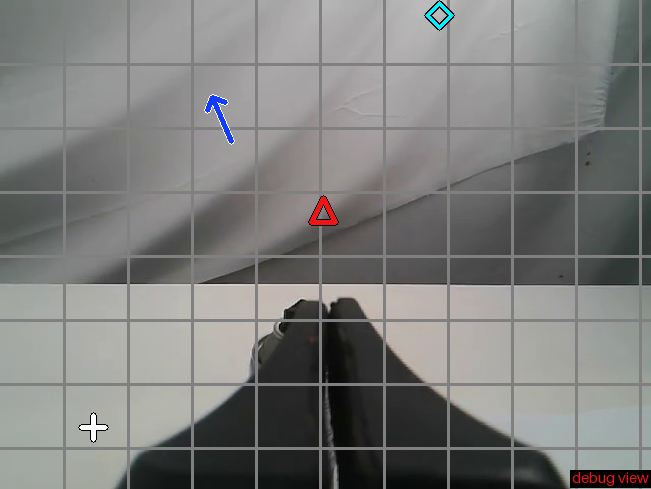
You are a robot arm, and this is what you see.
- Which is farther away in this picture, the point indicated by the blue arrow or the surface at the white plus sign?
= point indicated by the blue arrow
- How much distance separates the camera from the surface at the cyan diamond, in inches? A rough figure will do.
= 35
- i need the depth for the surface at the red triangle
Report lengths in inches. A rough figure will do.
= 38
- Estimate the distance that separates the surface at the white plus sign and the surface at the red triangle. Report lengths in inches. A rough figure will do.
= 24
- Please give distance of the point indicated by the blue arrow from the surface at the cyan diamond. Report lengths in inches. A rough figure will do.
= 17
